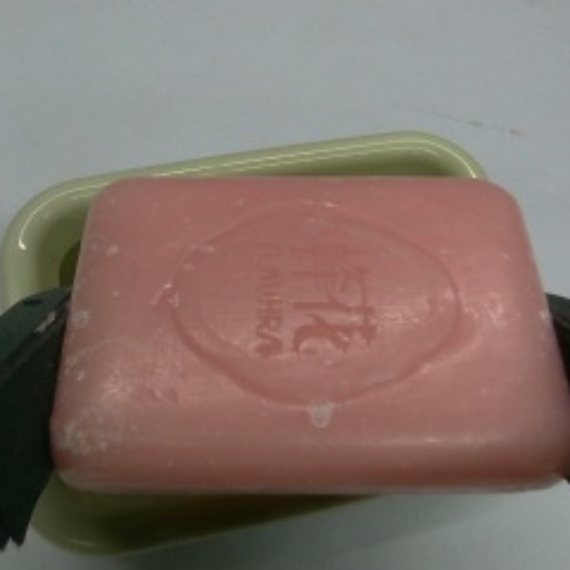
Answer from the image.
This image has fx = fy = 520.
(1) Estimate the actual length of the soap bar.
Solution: about 2.9 inches
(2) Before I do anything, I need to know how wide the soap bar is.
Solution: about 2.0 inches
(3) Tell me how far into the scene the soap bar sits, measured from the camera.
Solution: about 2.9 inches
